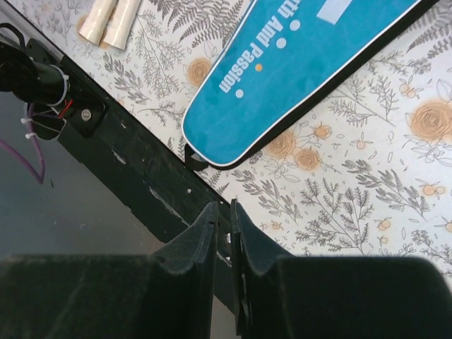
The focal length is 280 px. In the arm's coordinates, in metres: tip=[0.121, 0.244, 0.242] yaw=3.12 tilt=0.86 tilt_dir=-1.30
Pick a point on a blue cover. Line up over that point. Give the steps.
Blue cover: at (289, 45)
Where the gripper would land: (281, 177)
Error right in the picture: about 0.012 m
Error up in the picture: about 0.159 m
Picture right, in the arm's axes = (cos(yaw), sin(yaw)) = (cos(3.12), sin(3.12)) = (-1.000, 0.022)
Picture up, in the arm's axes = (-sin(yaw), cos(yaw)) = (-0.022, -1.000)
Move = error right * picture right + error up * picture up = 0.012 * (-1.000, 0.022) + 0.159 * (-0.022, -1.000) = (-0.015, -0.159) m
Goal = tip + move = (0.121, 0.244) + (-0.015, -0.159) = (0.106, 0.085) m
Length of the move = sqrt((-0.015)^2 + (-0.159)^2) = 0.160 m
Lined up already (within 0.02 m)? 0.160 >= 0.02, so no
